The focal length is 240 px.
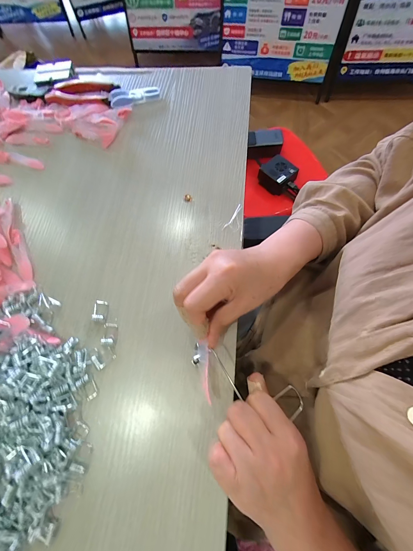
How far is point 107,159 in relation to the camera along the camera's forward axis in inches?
13.92

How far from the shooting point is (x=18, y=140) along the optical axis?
0.376 metres

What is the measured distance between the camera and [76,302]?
0.926ft

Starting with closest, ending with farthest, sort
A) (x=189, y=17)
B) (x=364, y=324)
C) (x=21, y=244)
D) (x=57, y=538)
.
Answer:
(x=364, y=324) → (x=57, y=538) → (x=21, y=244) → (x=189, y=17)

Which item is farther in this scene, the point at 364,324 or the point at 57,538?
the point at 57,538

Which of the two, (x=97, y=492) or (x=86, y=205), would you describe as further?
(x=86, y=205)

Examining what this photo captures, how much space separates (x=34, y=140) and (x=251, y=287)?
40.9cm

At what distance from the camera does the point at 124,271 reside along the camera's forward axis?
0.286 meters

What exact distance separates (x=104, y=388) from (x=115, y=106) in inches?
15.73

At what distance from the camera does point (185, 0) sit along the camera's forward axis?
140.8 cm

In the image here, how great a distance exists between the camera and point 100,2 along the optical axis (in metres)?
1.861

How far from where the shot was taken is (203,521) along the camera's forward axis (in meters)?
0.201

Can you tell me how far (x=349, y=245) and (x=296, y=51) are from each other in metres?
1.640

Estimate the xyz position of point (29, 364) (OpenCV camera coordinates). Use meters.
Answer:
(-0.179, 0.089, 0.242)

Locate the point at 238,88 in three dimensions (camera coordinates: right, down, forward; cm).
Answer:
(5.1, -29.5, 37.8)

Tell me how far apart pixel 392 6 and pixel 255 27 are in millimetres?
699

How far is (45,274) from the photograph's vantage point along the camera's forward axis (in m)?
0.294

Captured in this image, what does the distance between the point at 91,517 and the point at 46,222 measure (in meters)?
0.323

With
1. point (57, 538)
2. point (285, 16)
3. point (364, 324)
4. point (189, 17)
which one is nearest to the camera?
point (364, 324)

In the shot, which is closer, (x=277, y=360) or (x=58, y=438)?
(x=58, y=438)

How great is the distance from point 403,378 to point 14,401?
32.2cm

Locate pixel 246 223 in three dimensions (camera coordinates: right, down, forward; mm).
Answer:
(72, -93, 432)

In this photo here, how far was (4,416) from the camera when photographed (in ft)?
0.725
